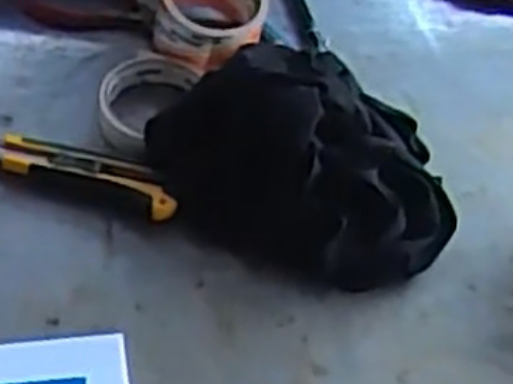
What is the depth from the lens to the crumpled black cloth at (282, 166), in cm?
76.3
